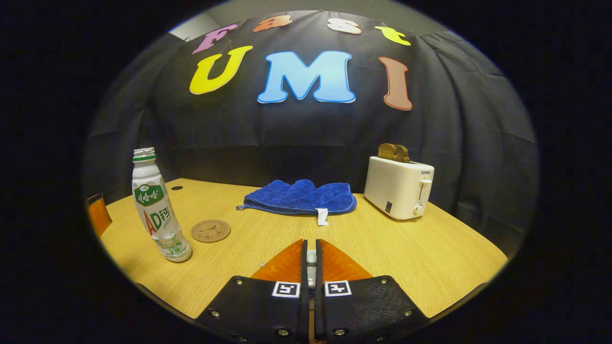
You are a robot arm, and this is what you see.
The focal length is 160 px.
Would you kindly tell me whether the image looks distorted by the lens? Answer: Yes, it has a curved fisheye look with a dark border around it.
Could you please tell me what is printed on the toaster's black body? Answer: The toaster is white, not black.
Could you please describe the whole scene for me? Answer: A wooden table holds a bottle, a round coaster, a blue cloth and a white toaster with bread in it. Behind it hangs a dark curtain with large colourful letters reading "Fast UMI". The gripper's orange and black fingers are at the bottom of the view.
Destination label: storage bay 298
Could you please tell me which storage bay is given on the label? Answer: The label gives storage bay 298.
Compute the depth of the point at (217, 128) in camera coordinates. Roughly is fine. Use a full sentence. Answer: From the lens, the point at (217, 128) is about 0.52 m away.
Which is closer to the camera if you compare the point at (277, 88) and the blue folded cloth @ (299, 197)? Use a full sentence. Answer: The nearer to the camera, of the point at (277, 88) and the blue folded cloth @ (299, 197), is the blue folded cloth @ (299, 197).
